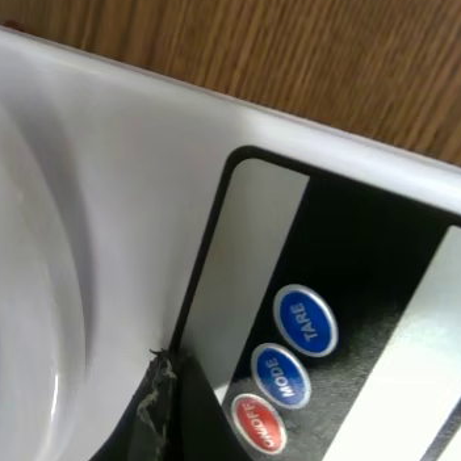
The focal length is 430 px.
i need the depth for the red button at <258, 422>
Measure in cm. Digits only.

9.3

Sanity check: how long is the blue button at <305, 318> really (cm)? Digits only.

1.6

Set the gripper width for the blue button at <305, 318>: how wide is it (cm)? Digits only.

1.1

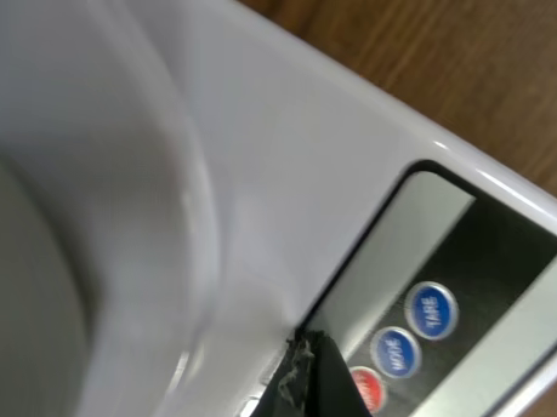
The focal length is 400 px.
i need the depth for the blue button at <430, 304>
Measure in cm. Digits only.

8.9

